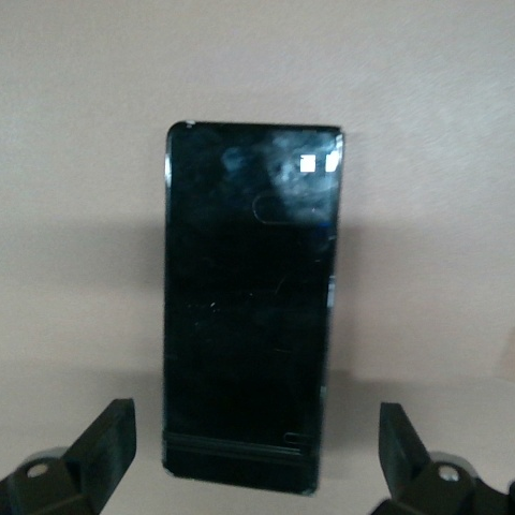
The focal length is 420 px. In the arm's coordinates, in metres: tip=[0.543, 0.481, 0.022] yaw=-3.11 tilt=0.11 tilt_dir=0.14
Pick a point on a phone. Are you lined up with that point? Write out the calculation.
Phone: pixel (253, 190)
Going straight down, the gripper lands at: (260, 410)
Error right in the picture ≈ 0.000 m
Error up in the picture ≈ 0.085 m
Picture right, in the arm's axes = (cos(yaw), sin(yaw)) = (cos(-3.11), sin(-3.11)) = (-1.000, -0.032)
Picture up, in the arm's axes = (-sin(yaw), cos(yaw)) = (0.032, -1.000)
Move = error right × picture right + error up × picture up = 0.000 × (-1.000, -0.032) + 0.085 × (0.032, -1.000) = (0.003, -0.085) m
New position = tip + move = (0.543, 0.481) + (0.003, -0.085) = (0.546, 0.396) m
Distance to move = √(0.003² + (-0.085)²) = 0.085 m
Lined up (within 0.02 m)? 0.085 ≥ 0.02, so no
